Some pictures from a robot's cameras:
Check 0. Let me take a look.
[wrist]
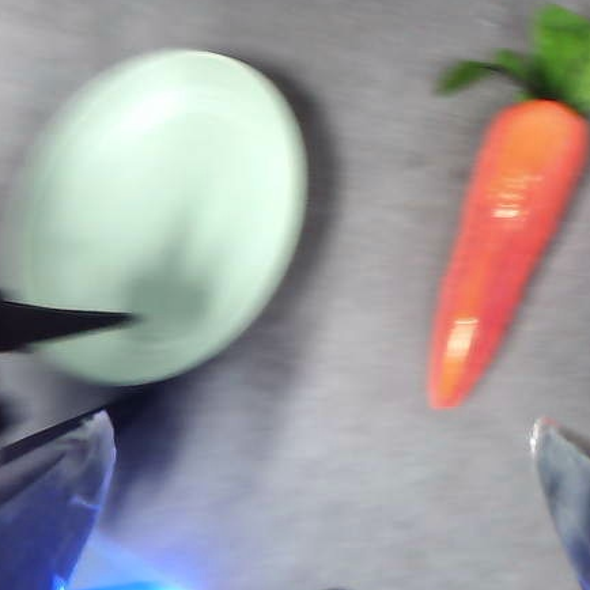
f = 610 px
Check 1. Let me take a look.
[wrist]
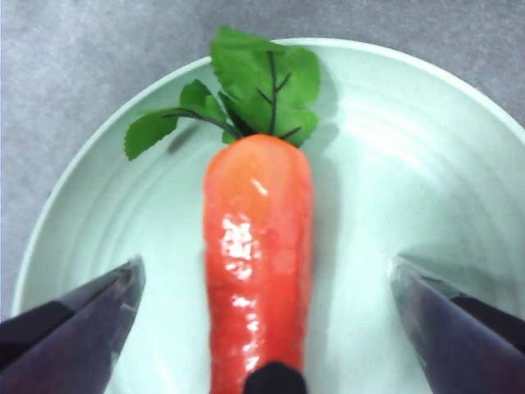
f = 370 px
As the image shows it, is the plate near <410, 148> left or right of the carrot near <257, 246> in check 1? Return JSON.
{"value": "right"}
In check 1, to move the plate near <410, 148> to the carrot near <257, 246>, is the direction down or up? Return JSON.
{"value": "down"}
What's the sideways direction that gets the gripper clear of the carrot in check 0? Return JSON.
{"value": "left"}
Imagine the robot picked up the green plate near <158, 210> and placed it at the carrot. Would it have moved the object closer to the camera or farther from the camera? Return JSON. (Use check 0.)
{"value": "closer"}
